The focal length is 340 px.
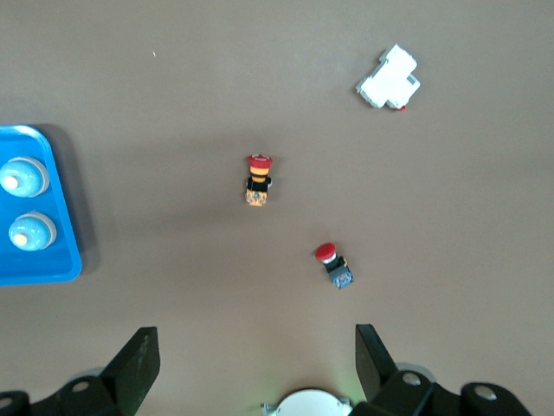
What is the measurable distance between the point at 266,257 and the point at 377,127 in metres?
0.290

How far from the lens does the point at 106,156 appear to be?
538mm

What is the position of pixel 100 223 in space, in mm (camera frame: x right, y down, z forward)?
(-307, 24, 574)

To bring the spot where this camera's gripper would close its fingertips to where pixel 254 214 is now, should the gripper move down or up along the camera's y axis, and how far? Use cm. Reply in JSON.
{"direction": "up", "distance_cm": 5.1}

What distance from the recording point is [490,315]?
65.1cm

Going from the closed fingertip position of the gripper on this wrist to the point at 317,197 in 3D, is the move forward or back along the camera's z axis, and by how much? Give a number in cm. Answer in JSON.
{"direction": "forward", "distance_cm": 40.3}

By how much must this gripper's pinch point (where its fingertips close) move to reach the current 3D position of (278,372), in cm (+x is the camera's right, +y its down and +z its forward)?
(1.0, 27.4, 52.1)

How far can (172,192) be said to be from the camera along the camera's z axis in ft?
1.836

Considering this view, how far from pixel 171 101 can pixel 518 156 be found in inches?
22.41

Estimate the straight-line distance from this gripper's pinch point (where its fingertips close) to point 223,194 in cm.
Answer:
41.6

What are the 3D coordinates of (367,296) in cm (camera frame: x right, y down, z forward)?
(16.7, 16.5, 63.2)

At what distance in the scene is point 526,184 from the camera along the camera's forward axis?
0.566m

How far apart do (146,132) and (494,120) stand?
55.5 cm

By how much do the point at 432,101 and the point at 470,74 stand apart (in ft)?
0.220

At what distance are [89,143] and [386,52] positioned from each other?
1.570 feet

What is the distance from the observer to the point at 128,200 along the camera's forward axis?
0.562 m

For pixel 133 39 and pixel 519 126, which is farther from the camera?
pixel 519 126

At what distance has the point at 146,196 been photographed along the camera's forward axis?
560 mm

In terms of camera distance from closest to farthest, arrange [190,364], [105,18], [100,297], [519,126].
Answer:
[105,18], [519,126], [100,297], [190,364]

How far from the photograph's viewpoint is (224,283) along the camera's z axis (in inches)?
24.26

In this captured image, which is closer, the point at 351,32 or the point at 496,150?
the point at 351,32

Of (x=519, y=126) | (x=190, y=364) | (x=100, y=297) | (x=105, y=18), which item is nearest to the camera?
(x=105, y=18)

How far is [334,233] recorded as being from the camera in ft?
1.932

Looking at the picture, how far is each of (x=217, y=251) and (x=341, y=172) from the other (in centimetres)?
25.6

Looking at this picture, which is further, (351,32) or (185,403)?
(185,403)

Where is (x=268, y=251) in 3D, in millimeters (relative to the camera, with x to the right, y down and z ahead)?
(-18, 75, 597)

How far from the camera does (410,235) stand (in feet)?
1.945
